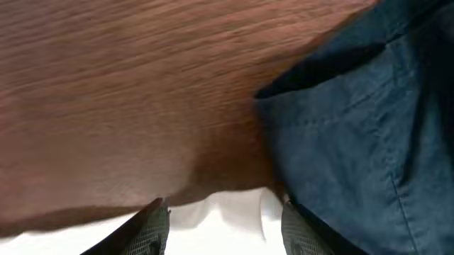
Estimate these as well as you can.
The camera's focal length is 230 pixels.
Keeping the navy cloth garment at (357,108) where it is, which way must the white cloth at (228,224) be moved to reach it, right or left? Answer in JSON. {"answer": "right"}
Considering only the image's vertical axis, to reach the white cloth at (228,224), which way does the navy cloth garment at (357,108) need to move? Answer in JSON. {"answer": "down"}
